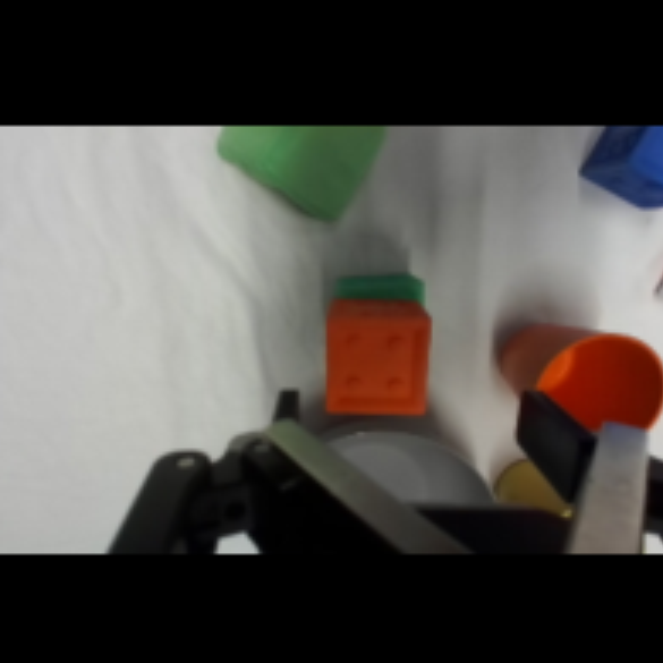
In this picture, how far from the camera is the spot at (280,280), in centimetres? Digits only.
31.6

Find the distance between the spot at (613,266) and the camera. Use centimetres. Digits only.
31.4

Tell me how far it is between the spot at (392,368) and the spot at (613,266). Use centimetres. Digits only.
21.0

